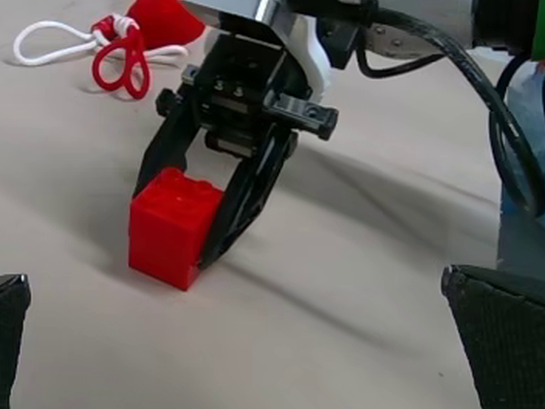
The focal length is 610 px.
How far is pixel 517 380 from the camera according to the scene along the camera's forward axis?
0.274 feet

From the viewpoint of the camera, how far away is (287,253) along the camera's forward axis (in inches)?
11.98

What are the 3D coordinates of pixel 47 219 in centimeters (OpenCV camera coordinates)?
(-11.0, 0.7, 28.8)

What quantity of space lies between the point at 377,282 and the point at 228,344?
9.0cm

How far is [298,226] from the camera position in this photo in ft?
1.071

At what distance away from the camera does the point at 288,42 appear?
0.891 ft

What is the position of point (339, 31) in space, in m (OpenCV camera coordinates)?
(0.031, -0.082, 0.308)

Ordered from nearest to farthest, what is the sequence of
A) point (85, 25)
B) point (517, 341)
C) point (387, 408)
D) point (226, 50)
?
point (517, 341) → point (387, 408) → point (226, 50) → point (85, 25)

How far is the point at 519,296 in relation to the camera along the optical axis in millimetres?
86

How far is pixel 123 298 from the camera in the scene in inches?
9.89

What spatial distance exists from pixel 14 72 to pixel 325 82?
24.4 cm

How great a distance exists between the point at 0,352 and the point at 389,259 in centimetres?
25.4

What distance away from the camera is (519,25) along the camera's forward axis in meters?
0.308

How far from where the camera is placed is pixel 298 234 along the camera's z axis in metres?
0.320

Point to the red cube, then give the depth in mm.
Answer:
[174,225], 252 mm

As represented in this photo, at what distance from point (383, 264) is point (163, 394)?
0.144m

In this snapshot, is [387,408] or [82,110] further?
[82,110]
